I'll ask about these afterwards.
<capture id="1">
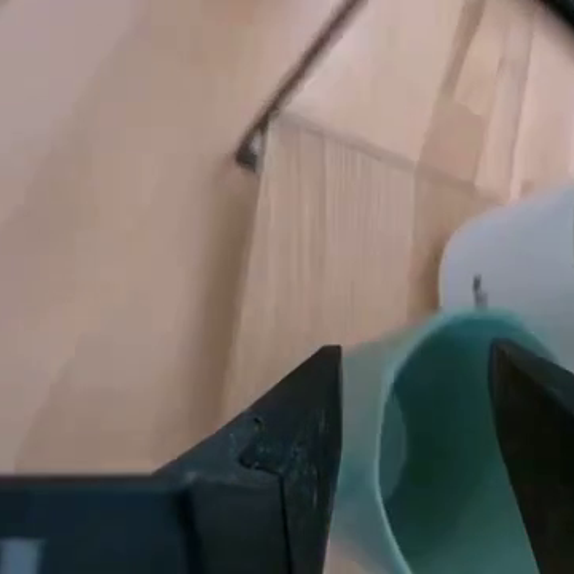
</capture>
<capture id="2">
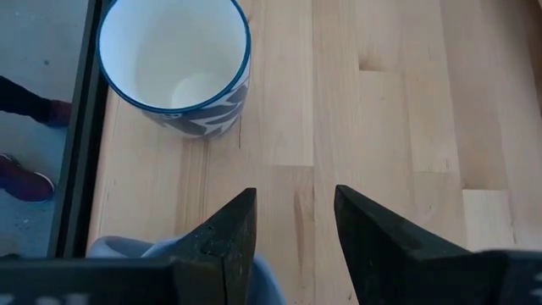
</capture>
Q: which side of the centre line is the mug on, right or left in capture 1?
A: Right
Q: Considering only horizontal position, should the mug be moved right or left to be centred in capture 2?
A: Right
